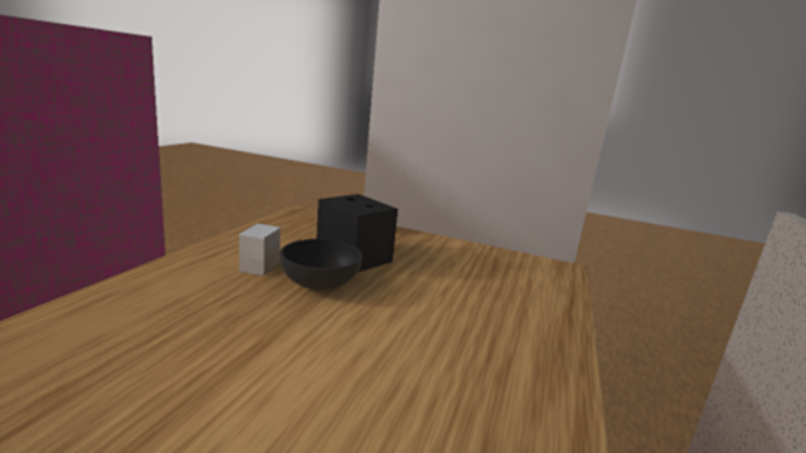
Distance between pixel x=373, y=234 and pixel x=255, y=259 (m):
0.143
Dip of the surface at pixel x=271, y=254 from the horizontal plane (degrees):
90
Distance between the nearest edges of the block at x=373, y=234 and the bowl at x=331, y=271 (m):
0.005
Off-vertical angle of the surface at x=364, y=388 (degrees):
90
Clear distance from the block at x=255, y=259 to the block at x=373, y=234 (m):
0.058
